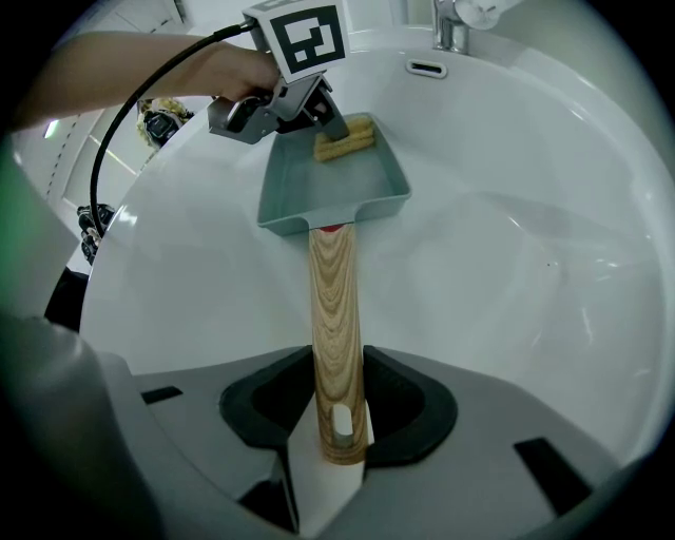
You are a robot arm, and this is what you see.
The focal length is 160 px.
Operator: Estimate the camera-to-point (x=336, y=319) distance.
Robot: 0.102 m.
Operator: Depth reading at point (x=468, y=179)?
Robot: 0.142 m.
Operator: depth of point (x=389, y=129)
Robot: 0.189 m.
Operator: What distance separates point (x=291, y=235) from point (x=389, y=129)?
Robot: 0.215 m.
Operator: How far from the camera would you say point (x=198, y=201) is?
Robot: 0.251 m.
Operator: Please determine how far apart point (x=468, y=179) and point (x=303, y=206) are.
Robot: 0.203 m.
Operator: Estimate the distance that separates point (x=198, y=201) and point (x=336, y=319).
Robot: 0.364 m.
